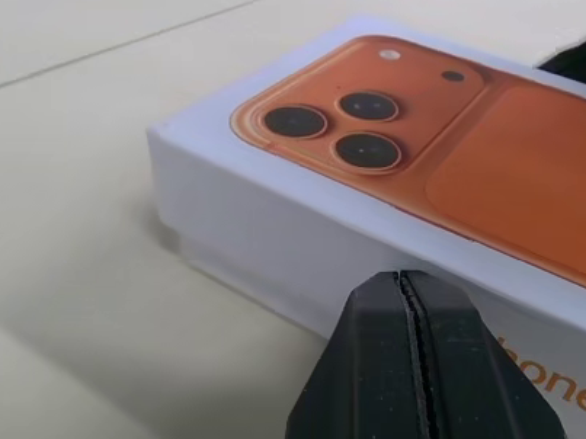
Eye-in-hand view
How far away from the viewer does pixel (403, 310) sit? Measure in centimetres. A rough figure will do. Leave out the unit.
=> 8
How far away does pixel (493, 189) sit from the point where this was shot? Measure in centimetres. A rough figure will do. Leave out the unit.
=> 11
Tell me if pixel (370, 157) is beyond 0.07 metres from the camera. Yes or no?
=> Yes.
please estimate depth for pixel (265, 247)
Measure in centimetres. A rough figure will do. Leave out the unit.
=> 12
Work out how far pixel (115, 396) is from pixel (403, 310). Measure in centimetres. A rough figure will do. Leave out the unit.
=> 6
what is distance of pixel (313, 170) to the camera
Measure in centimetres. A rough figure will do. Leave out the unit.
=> 11
